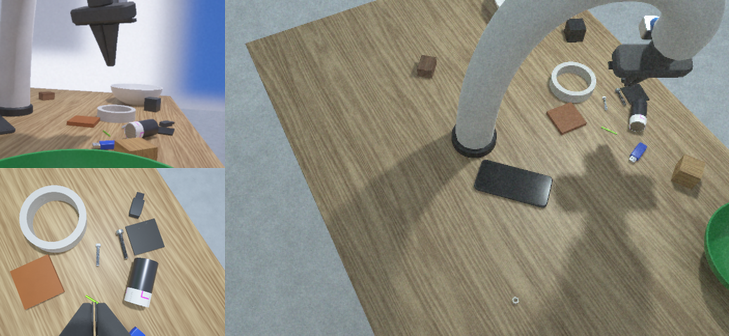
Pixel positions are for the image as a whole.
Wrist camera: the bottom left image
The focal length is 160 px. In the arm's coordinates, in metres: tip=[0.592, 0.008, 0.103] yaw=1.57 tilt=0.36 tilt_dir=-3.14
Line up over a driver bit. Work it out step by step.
Driver bit: pixel (91, 299)
Spot straight below the gripper: (94, 295)
Gap right in the picture ≈ -0.004 m
Gap up in the picture ≈ -0.005 m
Picture right, in the arm's axes = (cos(yaw), sin(yaw)) = (cos(1.57), sin(1.57)) = (0.001, 1.000)
Picture up, in the arm's axes = (-sin(yaw), cos(yaw)) = (-1.000, 0.001)
Move = gap right × picture right + gap up × picture up = -0.004 × (0.001, 1.000) + (-0.005) × (-1.000, 0.001) = (0.005, -0.004) m
New position = tip + move = (0.592, 0.008) + (0.005, -0.004) = (0.597, 0.004) m
Length of the move = √(0.005² + (-0.004)²) = 0.006 m
Lined up before moving (within 0.02 m)? 0.006 < 0.02, so yes
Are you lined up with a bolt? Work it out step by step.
Bolt: pixel (97, 254)
Spot straight below the gripper: (94, 295)
Gap right in the picture ≈ 0.006 m
Gap up in the picture ≈ 0.061 m
Picture right, in the arm's axes = (cos(yaw), sin(yaw)) = (cos(1.57), sin(1.57)) = (0.001, 1.000)
Picture up, in the arm's axes = (-sin(yaw), cos(yaw)) = (-1.000, 0.001)
Move = gap right × picture right + gap up × picture up = 0.006 × (0.001, 1.000) + 0.061 × (-1.000, 0.001) = (-0.061, 0.006) m
New position = tip + move = (0.592, 0.008) + (-0.061, 0.006) = (0.531, 0.014) m
Length of the move = √((-0.061)² + 0.006²) = 0.061 m
Lined up (within 0.02 m)? 0.061 ≥ 0.02, so no
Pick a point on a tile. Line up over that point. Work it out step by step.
Tile: pixel (37, 281)
Spot straight below the gripper: (94, 295)
Gap right in the picture ≈ -0.082 m
Gap up in the picture ≈ 0.022 m
Picture right, in the arm's axes = (cos(yaw), sin(yaw)) = (cos(1.57), sin(1.57)) = (0.001, 1.000)
Picture up, in the arm's axes = (-sin(yaw), cos(yaw)) = (-1.000, 0.001)
Move = gap right × picture right + gap up × picture up = -0.082 × (0.001, 1.000) + 0.022 × (-1.000, 0.001) = (-0.022, -0.082) m
New position = tip + move = (0.592, 0.008) + (-0.022, -0.082) = (0.570, -0.074) m
Length of the move = √((-0.022)² + (-0.082)²) = 0.085 m
Lined up before moving (within 0.02 m)? 0.085 ≥ 0.02, so no
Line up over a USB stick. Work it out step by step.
USB stick: pixel (136, 205)
Spot straight below the gripper: (94, 295)
Gap right in the picture ≈ 0.068 m
Gap up in the picture ≈ 0.134 m
Picture right, in the arm's axes = (cos(yaw), sin(yaw)) = (cos(1.57), sin(1.57)) = (0.001, 1.000)
Picture up, in the arm's axes = (-sin(yaw), cos(yaw)) = (-1.000, 0.001)
Move = gap right × picture right + gap up × picture up = 0.068 × (0.001, 1.000) + 0.134 × (-1.000, 0.001) = (-0.134, 0.068) m
New position = tip + move = (0.592, 0.008) + (-0.134, 0.068) = (0.458, 0.076) m
Length of the move = √((-0.134)² + 0.068²) = 0.150 m
Lined up before moving (within 0.02 m)? 0.150 ≥ 0.02, so no
